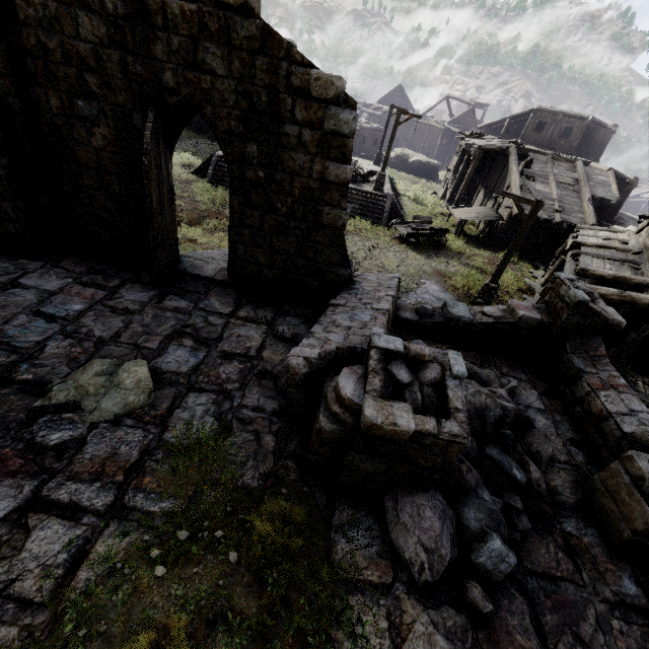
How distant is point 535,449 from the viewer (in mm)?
6387

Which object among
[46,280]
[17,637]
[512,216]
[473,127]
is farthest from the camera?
[473,127]

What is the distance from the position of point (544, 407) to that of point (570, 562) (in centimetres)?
339

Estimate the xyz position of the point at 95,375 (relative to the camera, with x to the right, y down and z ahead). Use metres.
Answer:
(-3.87, 0.87, 5.49)

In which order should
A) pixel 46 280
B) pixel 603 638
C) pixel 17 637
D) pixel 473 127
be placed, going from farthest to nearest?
pixel 473 127
pixel 46 280
pixel 603 638
pixel 17 637

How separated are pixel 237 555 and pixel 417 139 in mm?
52782

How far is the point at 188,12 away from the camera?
5.76m

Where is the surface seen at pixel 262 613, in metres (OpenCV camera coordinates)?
(-0.70, 3.22, 3.63)

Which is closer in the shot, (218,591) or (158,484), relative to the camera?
(218,591)

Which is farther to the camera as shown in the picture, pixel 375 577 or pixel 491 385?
pixel 491 385

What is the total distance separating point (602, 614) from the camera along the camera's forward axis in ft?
14.3

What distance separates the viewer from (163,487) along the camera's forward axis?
452cm

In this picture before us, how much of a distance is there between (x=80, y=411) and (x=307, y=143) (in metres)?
6.42

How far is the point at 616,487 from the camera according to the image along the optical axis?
5242mm

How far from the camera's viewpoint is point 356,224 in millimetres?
20219

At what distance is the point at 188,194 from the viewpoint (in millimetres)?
18672

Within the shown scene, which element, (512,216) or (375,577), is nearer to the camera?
(375,577)

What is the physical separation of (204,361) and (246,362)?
0.83 metres

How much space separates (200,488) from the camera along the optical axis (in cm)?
434

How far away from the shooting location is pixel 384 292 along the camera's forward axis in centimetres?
796

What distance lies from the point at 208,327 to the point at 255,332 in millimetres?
1044

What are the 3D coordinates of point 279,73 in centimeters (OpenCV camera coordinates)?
(-85, -473, 611)

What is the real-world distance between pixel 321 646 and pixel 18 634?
9.94 ft
